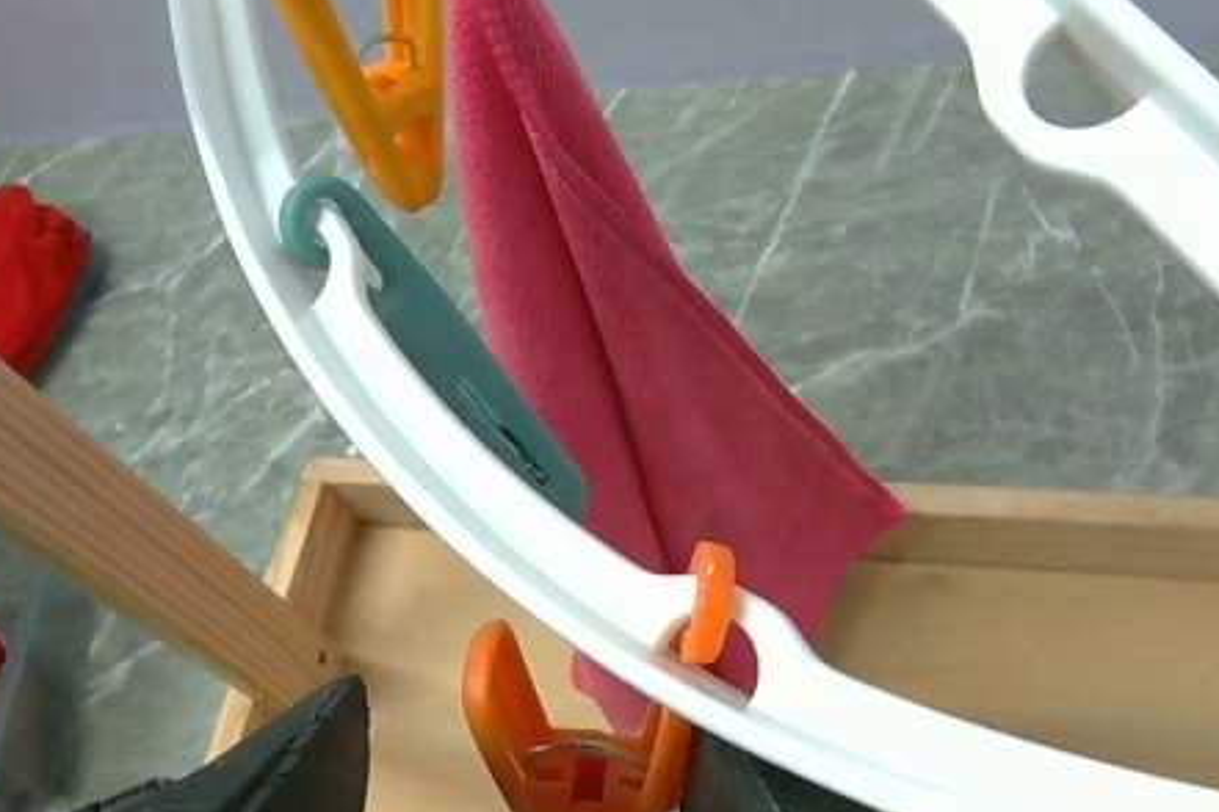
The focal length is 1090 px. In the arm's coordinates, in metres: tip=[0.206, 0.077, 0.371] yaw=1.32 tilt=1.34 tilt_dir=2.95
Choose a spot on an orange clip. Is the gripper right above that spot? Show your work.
Orange clip: at (579, 769)
Spot straight below the gripper: (518, 703)
Gap right in the picture ≈ 0.008 m
Gap up in the picture ≈ -0.009 m
Picture right, in the arm's axes = (cos(yaw), sin(yaw)) = (cos(1.32), sin(1.32)) = (0.248, 0.969)
Picture up, in the arm's axes = (-sin(yaw), cos(yaw)) = (-0.969, 0.248)
Move = gap right × picture right + gap up × picture up = 0.008 × (0.248, 0.969) + (-0.009) × (-0.969, 0.248) = (0.011, 0.006) m
Target = tip + move = (0.206, 0.077) + (0.011, 0.006) = (0.217, 0.083) m
Length of the move = √(0.011² + 0.006²) = 0.013 m
Lined up (within 0.02 m)? 0.013 < 0.02, so yes
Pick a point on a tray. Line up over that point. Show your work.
Tray: at (1142, 644)
Spot straight below the gripper: (518, 703)
Gap right in the picture ≈ 0.173 m
Gap up in the picture ≈ 0.133 m
Picture right, in the arm's axes = (cos(yaw), sin(yaw)) = (cos(1.32), sin(1.32)) = (0.248, 0.969)
Picture up, in the arm's axes = (-sin(yaw), cos(yaw)) = (-0.969, 0.248)
Move = gap right × picture right + gap up × picture up = 0.173 × (0.248, 0.969) + 0.133 × (-0.969, 0.248) = (-0.086, 0.201) m
Target = tip + move = (0.206, 0.077) + (-0.086, 0.201) = (0.120, 0.278) m
Length of the move = √((-0.086)² + 0.201²) = 0.219 m
Lined up to begin with (within 0.02 m)? 0.219 ≥ 0.02, so no
